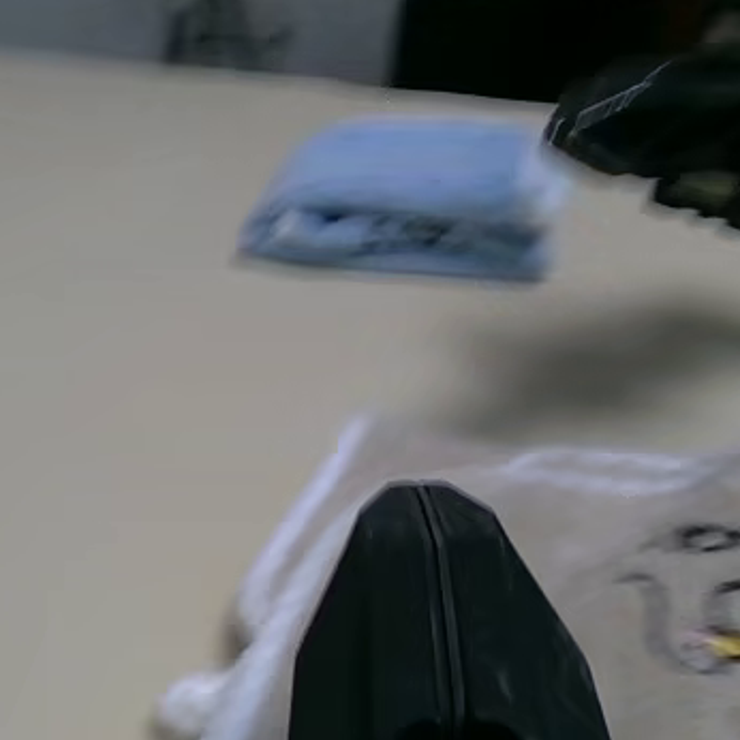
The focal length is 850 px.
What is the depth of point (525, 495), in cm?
25.4
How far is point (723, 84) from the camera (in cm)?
23.2
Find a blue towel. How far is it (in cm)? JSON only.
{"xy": [383, 193], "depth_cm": 41.9}
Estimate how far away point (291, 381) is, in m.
0.357
